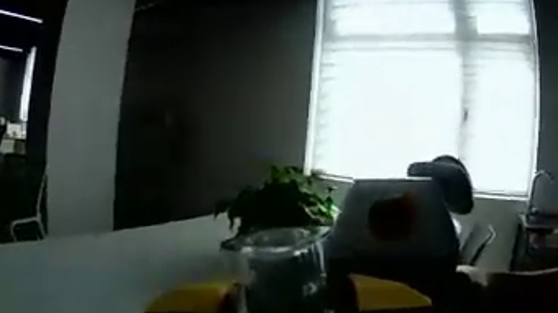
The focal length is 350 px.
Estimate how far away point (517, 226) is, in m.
1.793
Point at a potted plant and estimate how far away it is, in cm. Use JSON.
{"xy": [278, 200], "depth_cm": 112.5}
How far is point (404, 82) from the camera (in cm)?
247.5
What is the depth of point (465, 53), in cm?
223.5
